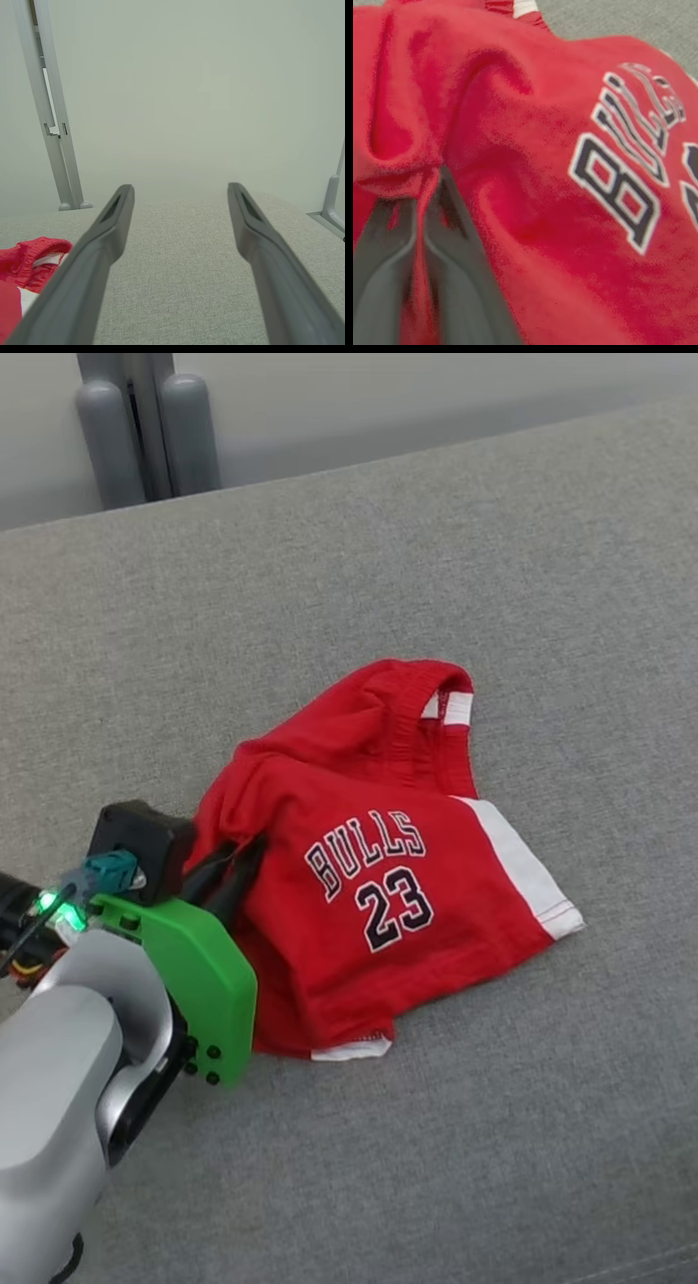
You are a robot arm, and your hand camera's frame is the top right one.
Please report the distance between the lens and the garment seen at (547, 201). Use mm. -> 93 millimetres
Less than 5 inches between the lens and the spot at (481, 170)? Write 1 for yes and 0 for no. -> 1
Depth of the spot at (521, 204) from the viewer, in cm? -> 9.4 centimetres
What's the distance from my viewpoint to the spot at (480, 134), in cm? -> 9.2 centimetres
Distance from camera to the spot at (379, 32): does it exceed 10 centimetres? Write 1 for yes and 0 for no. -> 0
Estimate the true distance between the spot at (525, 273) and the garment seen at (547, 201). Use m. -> 0.015 metres
